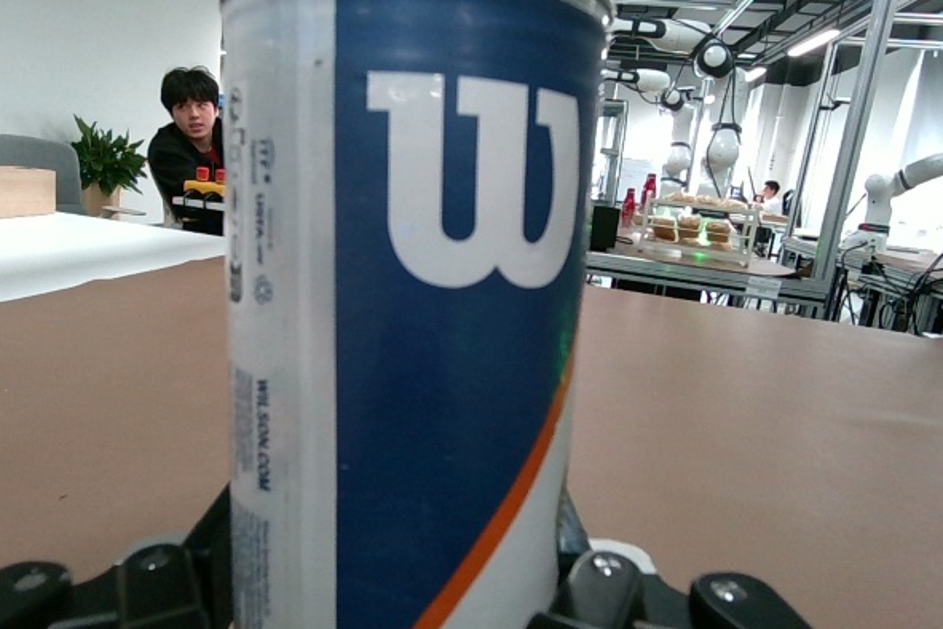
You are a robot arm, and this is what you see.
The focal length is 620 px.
the can sideways correction (millimeters; positive means right): +8
Tool tip up/down in camera frame to the can: up
